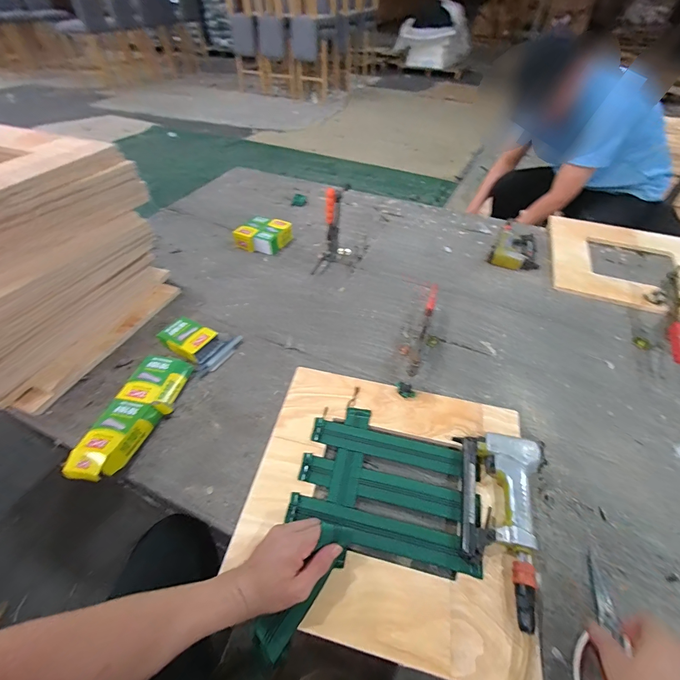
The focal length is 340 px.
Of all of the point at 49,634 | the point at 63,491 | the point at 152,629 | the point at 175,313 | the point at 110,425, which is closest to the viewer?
the point at 49,634

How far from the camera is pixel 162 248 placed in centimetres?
100.4

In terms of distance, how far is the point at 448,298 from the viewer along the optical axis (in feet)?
2.915

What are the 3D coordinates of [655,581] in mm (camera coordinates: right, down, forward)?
(446, 341, 476)

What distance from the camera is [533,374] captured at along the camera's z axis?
72.0 cm

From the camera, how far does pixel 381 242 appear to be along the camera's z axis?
42.63 inches

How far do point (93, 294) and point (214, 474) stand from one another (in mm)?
458

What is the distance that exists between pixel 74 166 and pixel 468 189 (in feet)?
7.647

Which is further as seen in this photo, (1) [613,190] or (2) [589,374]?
(1) [613,190]

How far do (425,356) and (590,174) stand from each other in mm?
950

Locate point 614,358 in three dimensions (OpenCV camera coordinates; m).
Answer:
(0.612, 0.042, 0.752)

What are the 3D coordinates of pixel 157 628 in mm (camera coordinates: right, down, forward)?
(-184, 290, 339)

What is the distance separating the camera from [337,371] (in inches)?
28.33

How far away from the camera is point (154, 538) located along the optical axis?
552 mm

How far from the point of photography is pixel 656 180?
3.899 ft

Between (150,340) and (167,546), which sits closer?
(167,546)

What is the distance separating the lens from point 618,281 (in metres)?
0.911

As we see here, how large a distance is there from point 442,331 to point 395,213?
23.32 inches

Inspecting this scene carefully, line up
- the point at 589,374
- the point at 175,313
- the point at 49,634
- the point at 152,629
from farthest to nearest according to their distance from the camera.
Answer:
the point at 175,313 → the point at 589,374 → the point at 152,629 → the point at 49,634

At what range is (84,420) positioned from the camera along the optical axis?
0.637 m

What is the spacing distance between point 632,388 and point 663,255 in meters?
0.561

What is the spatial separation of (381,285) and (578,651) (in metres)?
0.756

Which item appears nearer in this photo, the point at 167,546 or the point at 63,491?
the point at 167,546
